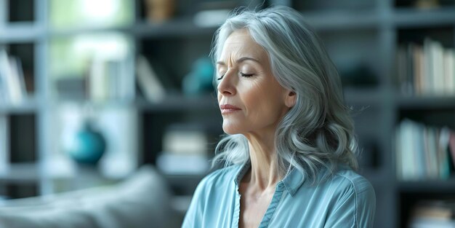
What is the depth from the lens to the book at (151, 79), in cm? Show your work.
Opposite edges: (136, 57), (161, 100)
Real size across the view: about 28.4 cm
Apparent size = sqrt((161 - 136)^2 + (100 - 57)^2) = 50 px
Focal length: about 670 px
Depth = focal length * real size / apparent size = 670 * 28.4 / 50 = 380.6 cm
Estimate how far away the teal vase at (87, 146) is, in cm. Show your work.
Opposite edges: (100, 132), (75, 160)
Real size across the view: about 21.1 cm
Apparent size = sqrt((100 - 75)^2 + (160 - 132)^2) = 38 px
Depth = focal length * real size / apparent size = 670 * 21.1 / 38 = 372.0 cm
